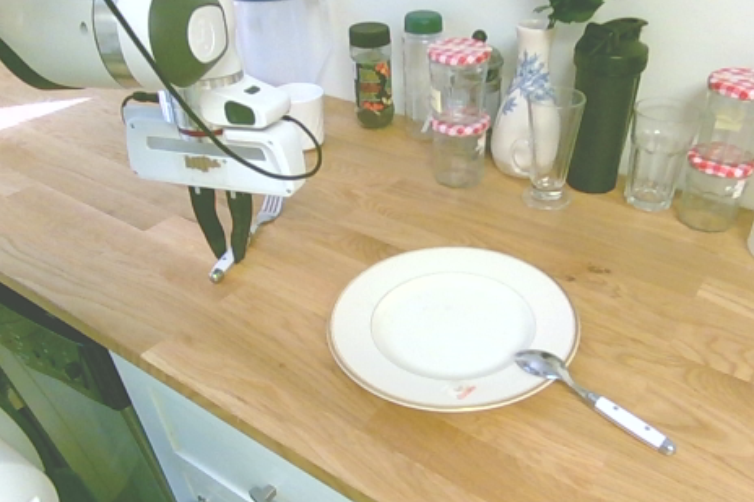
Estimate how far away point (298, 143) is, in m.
0.68
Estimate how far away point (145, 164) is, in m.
0.71
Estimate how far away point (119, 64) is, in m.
0.53
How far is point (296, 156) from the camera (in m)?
0.68
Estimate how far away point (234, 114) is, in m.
0.64
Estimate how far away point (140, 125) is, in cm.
68.6
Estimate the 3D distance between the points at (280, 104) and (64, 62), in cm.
19.3
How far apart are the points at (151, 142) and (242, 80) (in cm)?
12.9
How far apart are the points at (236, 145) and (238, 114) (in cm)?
4.6
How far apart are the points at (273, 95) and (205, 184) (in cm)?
12.9
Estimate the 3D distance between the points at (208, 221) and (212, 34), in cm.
23.8
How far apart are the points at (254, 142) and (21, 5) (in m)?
0.22
